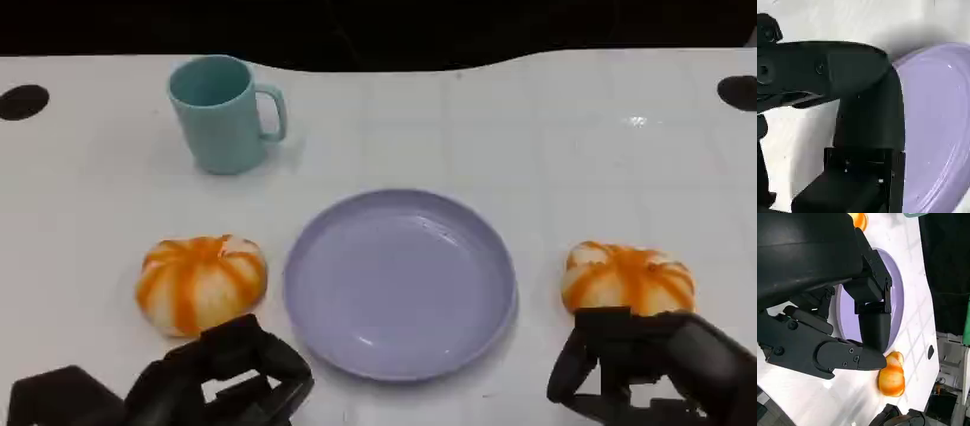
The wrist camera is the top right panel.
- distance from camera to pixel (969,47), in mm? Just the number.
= 301
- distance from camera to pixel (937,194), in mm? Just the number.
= 378
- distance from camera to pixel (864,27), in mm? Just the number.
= 260
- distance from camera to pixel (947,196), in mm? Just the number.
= 379
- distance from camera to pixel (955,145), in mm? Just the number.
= 373
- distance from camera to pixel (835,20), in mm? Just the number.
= 242
